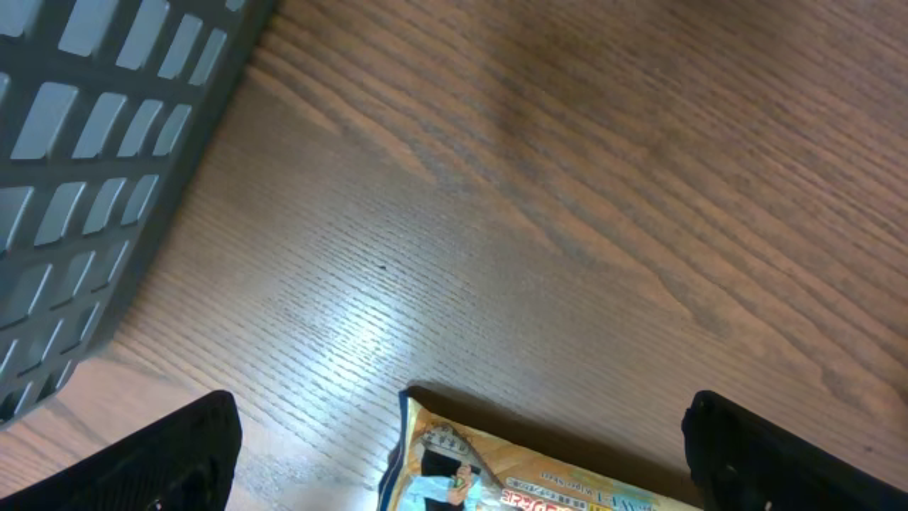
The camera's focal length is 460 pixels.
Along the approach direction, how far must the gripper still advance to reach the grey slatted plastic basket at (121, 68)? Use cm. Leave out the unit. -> 9.6
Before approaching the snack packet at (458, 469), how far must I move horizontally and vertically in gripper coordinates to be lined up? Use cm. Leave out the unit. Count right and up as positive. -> [0.1, -13.5]
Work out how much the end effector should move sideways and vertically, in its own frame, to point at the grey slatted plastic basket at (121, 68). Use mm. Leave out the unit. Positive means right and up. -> [-113, 61]
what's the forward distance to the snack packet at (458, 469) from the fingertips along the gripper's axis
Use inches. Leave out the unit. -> 3.8
